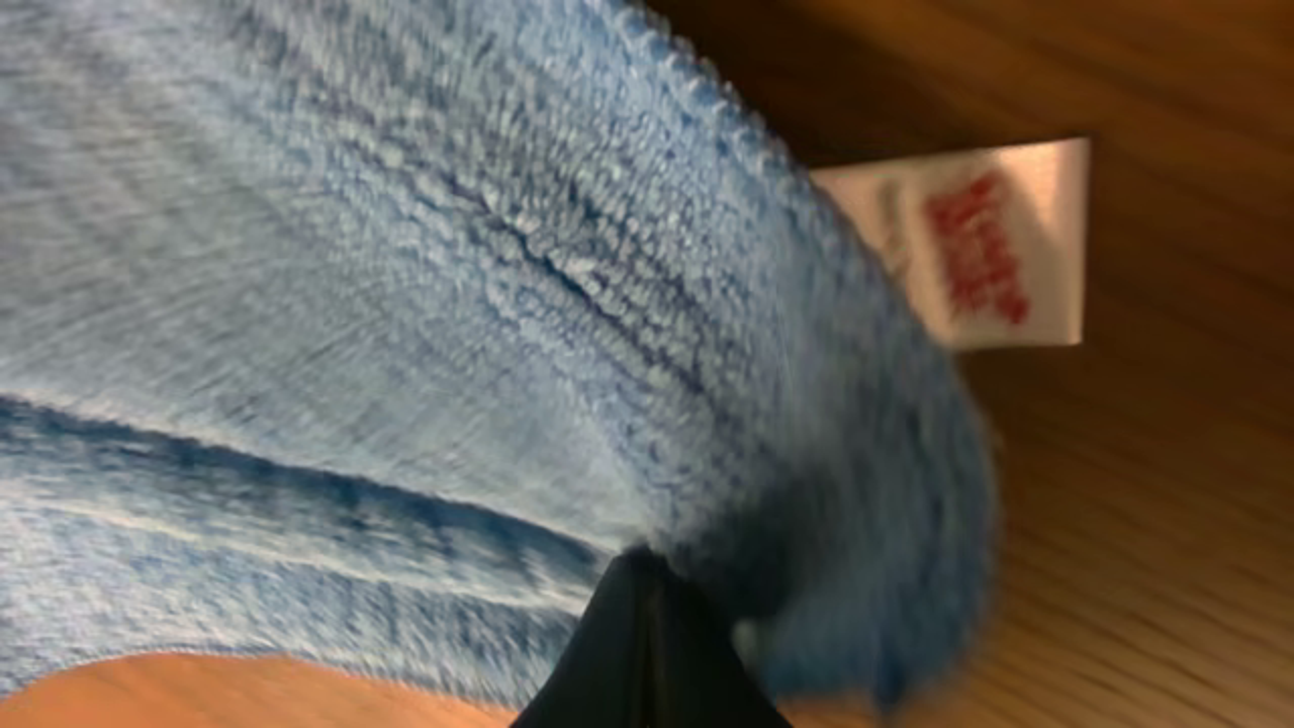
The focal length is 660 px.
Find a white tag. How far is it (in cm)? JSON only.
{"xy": [967, 219], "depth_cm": 7.0}
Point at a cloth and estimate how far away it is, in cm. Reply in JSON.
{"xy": [459, 326], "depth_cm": 9.0}
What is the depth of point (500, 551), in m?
0.101
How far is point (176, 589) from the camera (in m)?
0.121
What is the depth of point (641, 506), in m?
0.093
